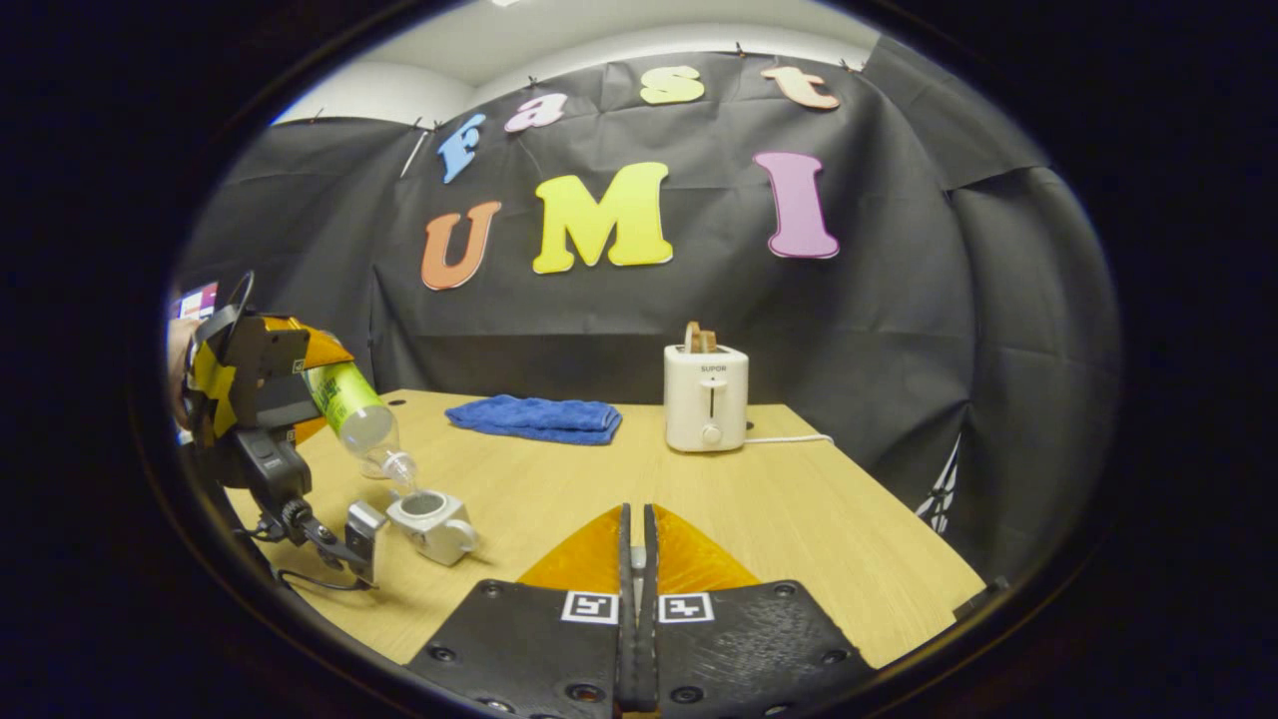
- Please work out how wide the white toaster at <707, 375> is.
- 123 mm
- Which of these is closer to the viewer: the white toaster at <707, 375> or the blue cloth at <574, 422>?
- the white toaster
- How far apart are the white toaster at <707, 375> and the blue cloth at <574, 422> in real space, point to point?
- 255 mm
